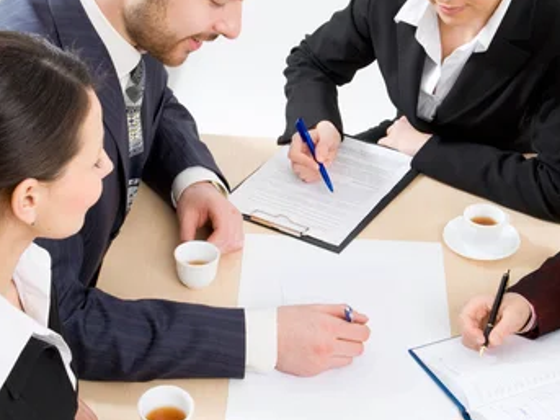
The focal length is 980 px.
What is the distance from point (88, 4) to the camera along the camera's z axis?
5.74ft

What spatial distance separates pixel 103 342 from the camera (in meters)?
1.51

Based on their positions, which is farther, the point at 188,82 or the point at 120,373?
the point at 188,82

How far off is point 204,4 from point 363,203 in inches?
20.3

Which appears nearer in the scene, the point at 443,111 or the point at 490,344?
the point at 490,344

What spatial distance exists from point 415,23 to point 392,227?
0.57 metres

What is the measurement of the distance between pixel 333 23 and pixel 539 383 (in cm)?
121

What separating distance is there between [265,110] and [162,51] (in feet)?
6.69

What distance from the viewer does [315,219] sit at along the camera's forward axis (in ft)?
6.31

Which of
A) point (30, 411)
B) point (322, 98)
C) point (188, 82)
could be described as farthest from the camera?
point (188, 82)

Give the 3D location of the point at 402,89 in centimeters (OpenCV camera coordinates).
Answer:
(29, -29, 233)

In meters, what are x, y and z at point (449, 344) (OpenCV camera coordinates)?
(0.28, 0.22, 1.60)

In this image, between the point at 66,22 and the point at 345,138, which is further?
the point at 345,138

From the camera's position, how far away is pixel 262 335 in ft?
5.01

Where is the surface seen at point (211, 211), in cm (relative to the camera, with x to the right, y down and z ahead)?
(-13, 0, 188)

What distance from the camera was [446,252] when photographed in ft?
6.07

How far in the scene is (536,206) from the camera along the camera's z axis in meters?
1.95

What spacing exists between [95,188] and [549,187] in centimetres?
101

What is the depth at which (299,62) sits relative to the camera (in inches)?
97.7

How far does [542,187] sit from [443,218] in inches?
8.3

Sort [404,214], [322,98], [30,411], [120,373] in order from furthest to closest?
[322,98] → [404,214] → [120,373] → [30,411]

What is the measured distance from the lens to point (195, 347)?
1516mm

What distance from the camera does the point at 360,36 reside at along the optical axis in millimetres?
2414
